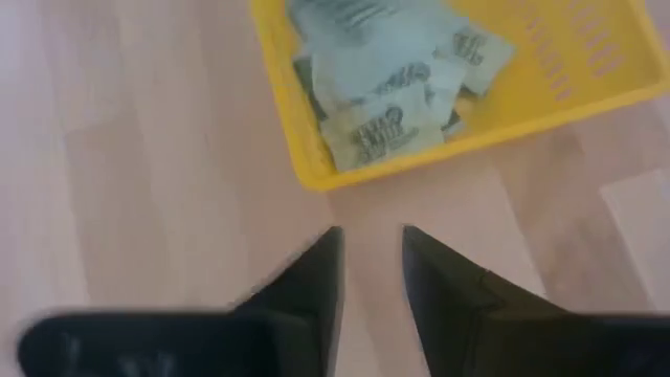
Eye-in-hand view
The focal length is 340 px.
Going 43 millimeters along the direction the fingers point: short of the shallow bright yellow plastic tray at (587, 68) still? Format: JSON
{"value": true}
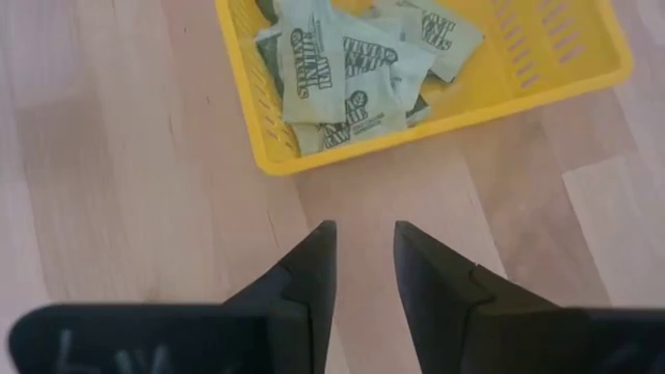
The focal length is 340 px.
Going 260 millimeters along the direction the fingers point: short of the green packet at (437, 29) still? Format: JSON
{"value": false}
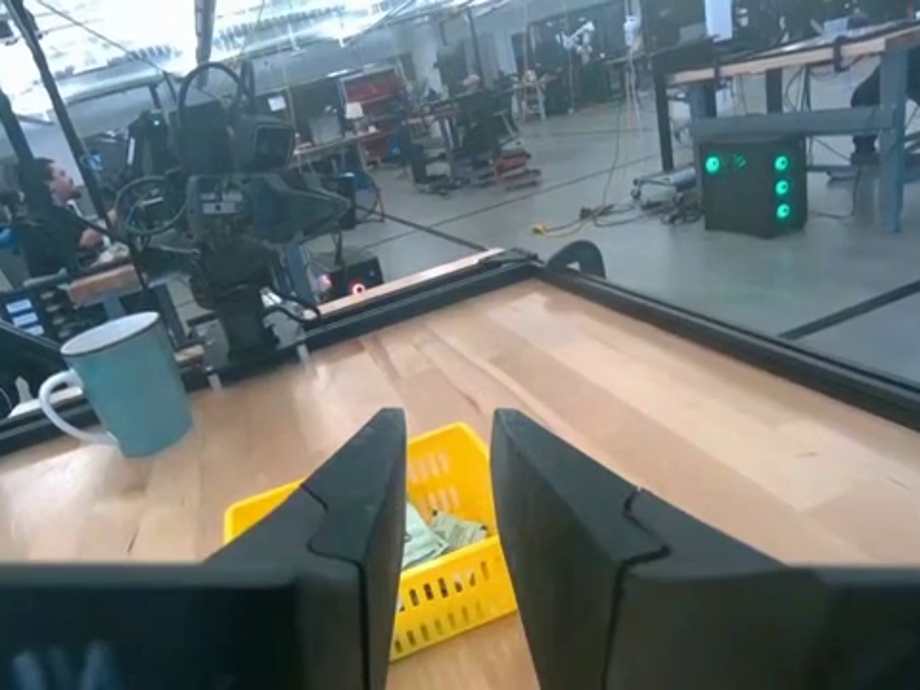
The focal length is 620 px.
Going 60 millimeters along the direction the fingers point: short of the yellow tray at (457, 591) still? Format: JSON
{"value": true}
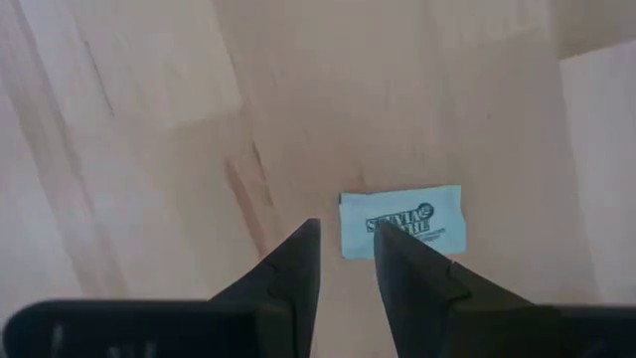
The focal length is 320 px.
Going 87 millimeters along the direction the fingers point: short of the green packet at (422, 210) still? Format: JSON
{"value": false}
